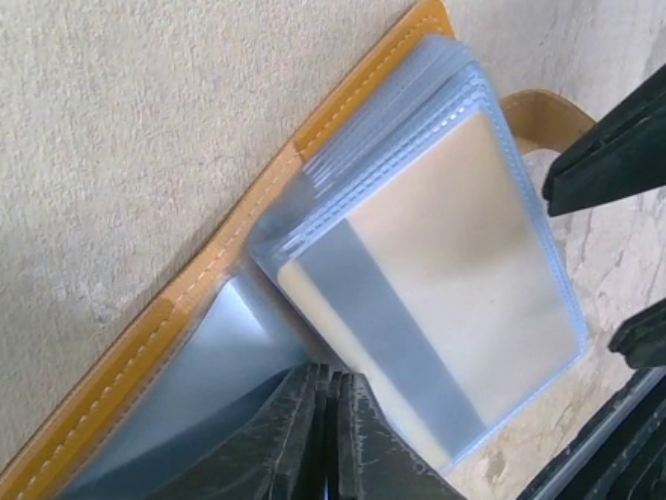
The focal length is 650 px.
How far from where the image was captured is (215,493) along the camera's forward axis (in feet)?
0.25

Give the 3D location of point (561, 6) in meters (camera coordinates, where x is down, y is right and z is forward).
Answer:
(-0.083, 0.078, 0.222)

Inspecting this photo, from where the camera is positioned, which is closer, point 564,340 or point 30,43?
point 30,43

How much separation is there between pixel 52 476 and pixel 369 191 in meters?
0.08

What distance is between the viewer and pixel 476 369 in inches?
6.55

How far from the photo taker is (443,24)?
169mm

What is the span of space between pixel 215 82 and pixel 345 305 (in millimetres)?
51

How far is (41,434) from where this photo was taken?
4.31 inches

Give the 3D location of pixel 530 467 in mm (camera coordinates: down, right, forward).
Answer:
(88, 80, 256)

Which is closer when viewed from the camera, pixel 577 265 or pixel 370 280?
pixel 370 280

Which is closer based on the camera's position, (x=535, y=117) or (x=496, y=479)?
(x=535, y=117)

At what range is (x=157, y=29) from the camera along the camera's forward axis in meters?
0.12

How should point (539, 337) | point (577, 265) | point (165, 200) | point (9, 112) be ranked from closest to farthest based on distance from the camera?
point (9, 112) → point (165, 200) → point (539, 337) → point (577, 265)

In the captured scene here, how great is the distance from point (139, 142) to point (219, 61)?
23 mm

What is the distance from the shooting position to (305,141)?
0.14 metres

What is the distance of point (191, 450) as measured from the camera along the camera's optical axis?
0.419ft

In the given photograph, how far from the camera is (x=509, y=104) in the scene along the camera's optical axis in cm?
19.6

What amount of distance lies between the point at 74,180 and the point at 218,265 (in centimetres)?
3.2

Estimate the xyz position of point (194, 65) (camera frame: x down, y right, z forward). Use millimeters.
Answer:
(-34, -26, 123)

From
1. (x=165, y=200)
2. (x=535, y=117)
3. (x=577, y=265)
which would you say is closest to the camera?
(x=165, y=200)

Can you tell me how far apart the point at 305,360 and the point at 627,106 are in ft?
0.29

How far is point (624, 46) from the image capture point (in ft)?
0.87
